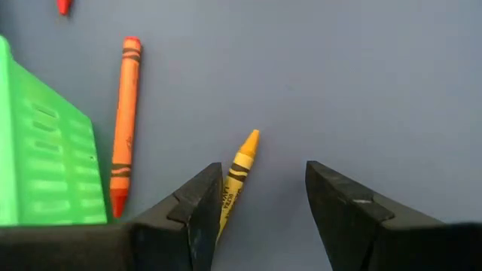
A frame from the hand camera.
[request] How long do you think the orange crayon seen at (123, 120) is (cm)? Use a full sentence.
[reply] The physical length of the orange crayon seen at (123, 120) comes to roughly 9.3 centimetres.
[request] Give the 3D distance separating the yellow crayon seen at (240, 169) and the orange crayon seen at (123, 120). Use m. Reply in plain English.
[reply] Straight-line distance, the yellow crayon seen at (240, 169) to the orange crayon seen at (123, 120): 0.065 metres.
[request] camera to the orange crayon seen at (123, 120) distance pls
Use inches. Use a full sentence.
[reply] Measured from the camera, the orange crayon seen at (123, 120) is 4.9 inches away.
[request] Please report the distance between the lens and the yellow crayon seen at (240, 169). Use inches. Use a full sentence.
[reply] Along the camera's viewing axis, the yellow crayon seen at (240, 169) is 4.5 inches out.
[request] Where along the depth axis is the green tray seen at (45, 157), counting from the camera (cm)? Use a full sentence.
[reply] The green tray seen at (45, 157) sits 8.7 centimetres from the camera.
